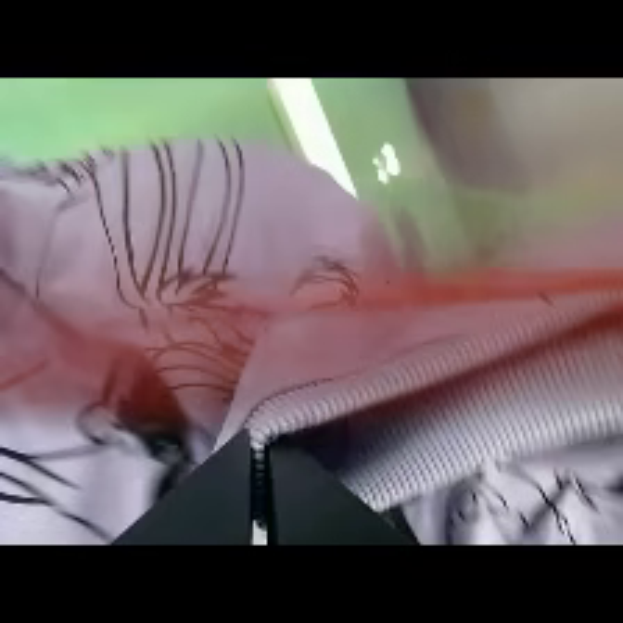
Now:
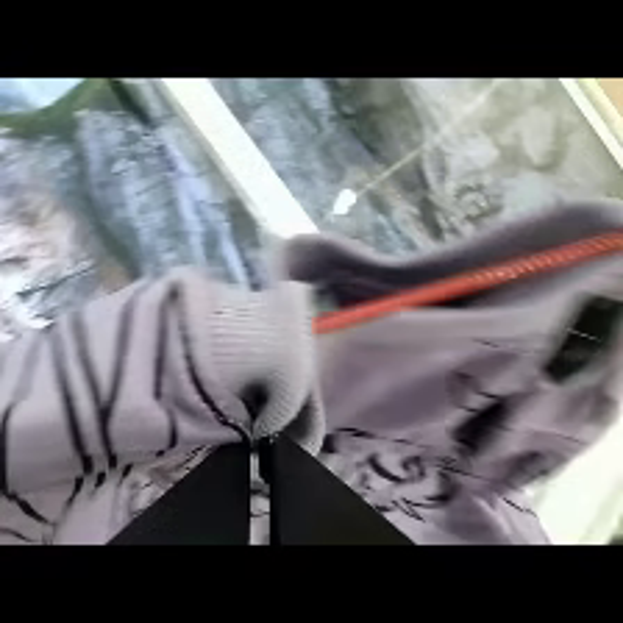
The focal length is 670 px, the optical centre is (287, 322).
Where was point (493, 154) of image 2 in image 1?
out of view
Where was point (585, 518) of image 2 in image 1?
out of view
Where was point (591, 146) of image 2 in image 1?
out of view
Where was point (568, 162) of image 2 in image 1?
out of view
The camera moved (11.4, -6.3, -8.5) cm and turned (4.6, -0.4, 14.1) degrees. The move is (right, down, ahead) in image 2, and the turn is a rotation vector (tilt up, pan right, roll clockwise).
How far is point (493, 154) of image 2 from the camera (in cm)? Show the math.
Same point in image 1: out of view, so can't triangulate
Estimated depth: about 68.2 cm
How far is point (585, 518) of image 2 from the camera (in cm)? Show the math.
Same point in image 1: out of view, so can't triangulate
Estimated depth: about 55.6 cm
